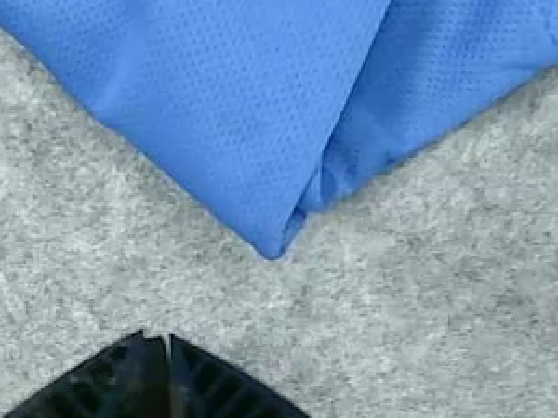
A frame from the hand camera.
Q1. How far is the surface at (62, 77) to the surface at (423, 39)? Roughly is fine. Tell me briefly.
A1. Approximately 7 cm.

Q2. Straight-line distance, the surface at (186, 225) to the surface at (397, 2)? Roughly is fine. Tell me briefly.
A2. Looks like 7 cm.

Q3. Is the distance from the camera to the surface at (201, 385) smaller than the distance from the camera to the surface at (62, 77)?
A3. Yes.

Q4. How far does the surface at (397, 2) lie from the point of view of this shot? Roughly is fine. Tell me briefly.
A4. Depth: 16 cm.

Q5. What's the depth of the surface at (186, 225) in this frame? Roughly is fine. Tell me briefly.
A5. 19 cm, roughly.

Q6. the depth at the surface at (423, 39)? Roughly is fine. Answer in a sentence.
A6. Its depth is about 16 cm.

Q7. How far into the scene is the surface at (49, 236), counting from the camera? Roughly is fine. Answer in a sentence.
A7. It's about 19 cm away.

